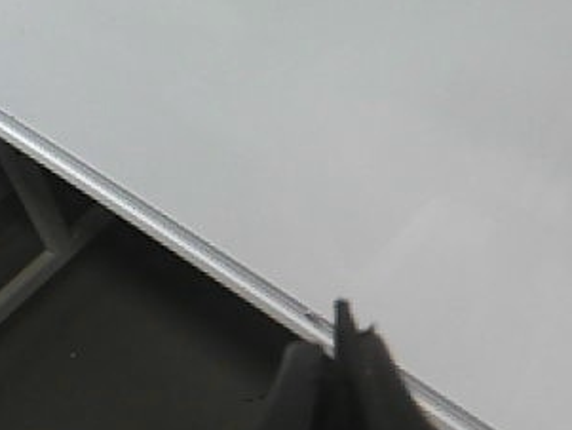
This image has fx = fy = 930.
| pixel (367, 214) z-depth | 46.5 cm. |
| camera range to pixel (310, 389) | 9.9 cm. |
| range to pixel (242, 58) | 48.5 cm. |
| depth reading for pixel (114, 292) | 137.0 cm. |
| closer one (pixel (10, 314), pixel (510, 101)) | Pixel (510, 101). |
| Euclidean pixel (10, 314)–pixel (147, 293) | 19.5 cm. |
